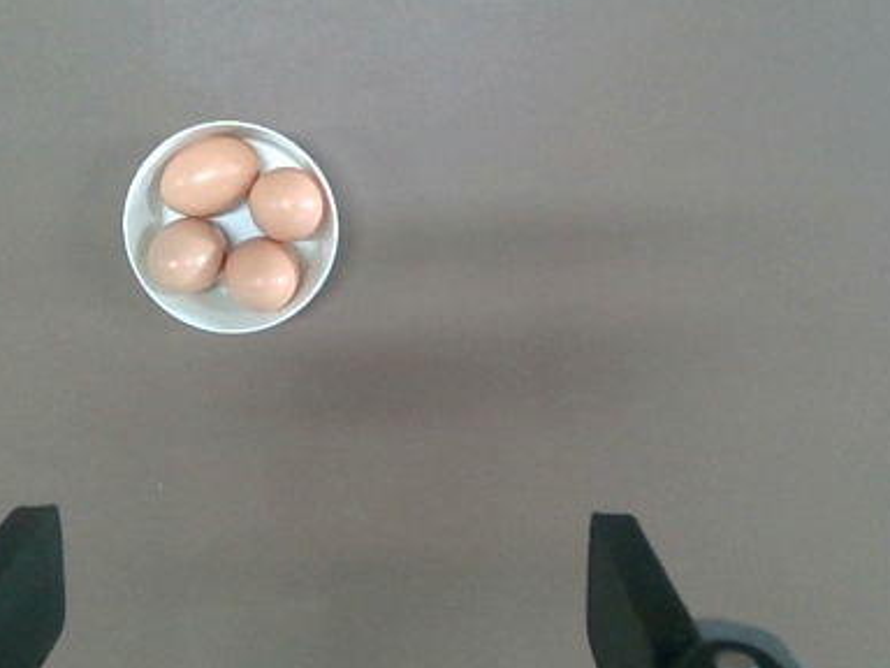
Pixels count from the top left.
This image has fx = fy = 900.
In the gripper frame, where vertically is the egg seen at (209,175) compared with the gripper's line of pointing (cm)? A rough figure will do. Format: JSON Positive means down.
Answer:
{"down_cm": -4}
In the approach direction, what's the distance between the fingertips and the bowl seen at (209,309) (cm)? A rough figure will do. Format: JSON
Answer:
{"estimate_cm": 34}
Please estimate how far the egg seen at (209,175) lies ahead of the gripper tips along its pointing axis. [cm] A rough figure will do. Format: JSON
Answer:
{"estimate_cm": 34}
Tell me the sideways offset of the bowl relative to the end effector. [cm] A rough figure will do. Format: JSON Count left as positive.
Answer:
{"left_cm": 9}
How far must I translate sideways so my jaws align with the egg seen at (209,175) (cm)? A rough figure will do. Format: JSON Use signs: + is left.
Answer:
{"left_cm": 9}
